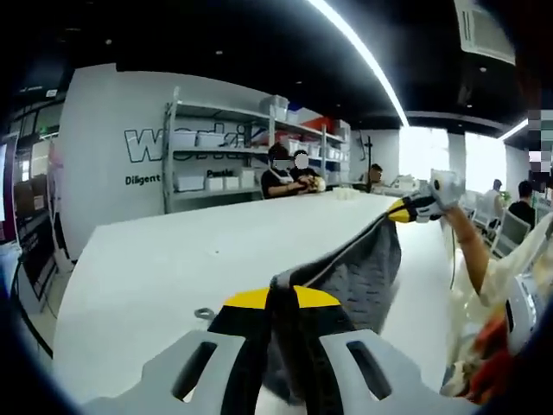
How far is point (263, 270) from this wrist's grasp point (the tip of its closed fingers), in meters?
0.314

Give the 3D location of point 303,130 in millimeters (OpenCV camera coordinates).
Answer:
(467, -1522, 3400)

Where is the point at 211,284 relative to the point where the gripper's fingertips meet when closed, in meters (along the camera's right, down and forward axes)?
(-0.143, 0.112, 0.220)

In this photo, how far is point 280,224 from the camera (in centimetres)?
79.2

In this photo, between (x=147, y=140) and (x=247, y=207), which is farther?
(x=147, y=140)

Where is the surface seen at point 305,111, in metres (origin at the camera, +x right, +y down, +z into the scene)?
(0.642, -2.452, 4.176)

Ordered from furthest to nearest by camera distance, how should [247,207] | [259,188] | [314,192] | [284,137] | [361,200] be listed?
1. [284,137]
2. [259,188]
3. [314,192]
4. [361,200]
5. [247,207]

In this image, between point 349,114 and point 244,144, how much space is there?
135.12 inches

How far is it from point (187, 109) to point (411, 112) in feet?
17.962

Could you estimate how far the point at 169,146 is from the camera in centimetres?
166.9

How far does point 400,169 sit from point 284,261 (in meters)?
6.012

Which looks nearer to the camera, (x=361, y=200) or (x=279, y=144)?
(x=361, y=200)

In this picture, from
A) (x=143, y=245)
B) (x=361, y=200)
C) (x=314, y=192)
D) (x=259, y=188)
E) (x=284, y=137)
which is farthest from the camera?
(x=284, y=137)

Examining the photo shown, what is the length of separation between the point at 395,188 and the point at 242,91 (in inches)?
136.11

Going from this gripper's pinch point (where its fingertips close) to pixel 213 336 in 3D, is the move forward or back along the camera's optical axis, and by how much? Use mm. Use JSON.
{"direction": "back", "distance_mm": 62}

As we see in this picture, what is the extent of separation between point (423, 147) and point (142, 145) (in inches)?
269.34

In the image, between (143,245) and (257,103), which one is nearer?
(143,245)

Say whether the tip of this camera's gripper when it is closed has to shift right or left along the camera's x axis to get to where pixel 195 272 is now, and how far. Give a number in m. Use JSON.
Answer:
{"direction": "left", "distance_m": 0.198}

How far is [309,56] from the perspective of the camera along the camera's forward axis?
211.3 centimetres

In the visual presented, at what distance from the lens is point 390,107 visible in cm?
374.7

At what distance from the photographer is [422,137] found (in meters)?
4.173

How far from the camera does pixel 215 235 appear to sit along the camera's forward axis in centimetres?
62.9

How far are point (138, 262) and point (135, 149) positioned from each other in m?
2.275

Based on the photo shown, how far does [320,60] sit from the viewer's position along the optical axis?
86.36 inches

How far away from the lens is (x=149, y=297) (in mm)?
264

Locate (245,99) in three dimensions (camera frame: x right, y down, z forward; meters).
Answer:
(-0.635, -1.999, 2.944)

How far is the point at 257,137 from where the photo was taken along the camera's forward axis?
322.4 centimetres
